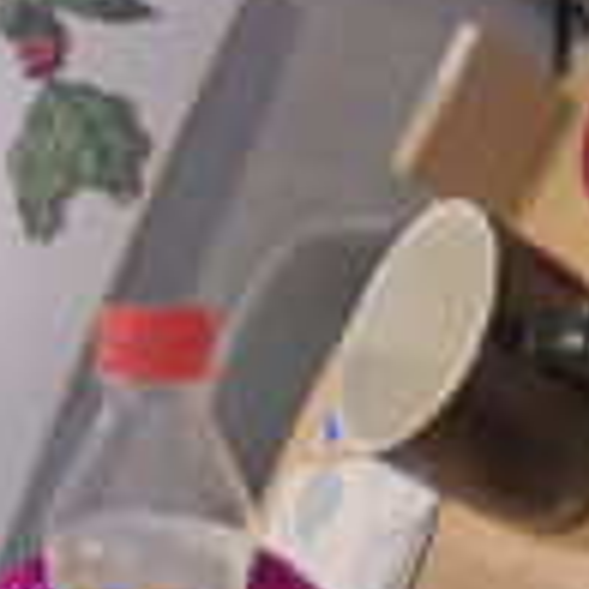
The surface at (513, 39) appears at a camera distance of 143.7 centimetres.
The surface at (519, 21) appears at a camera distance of 145.3 centimetres.
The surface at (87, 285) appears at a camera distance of 106.9 centimetres.
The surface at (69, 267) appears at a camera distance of 105.7 centimetres.
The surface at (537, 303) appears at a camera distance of 13.4 centimetres.
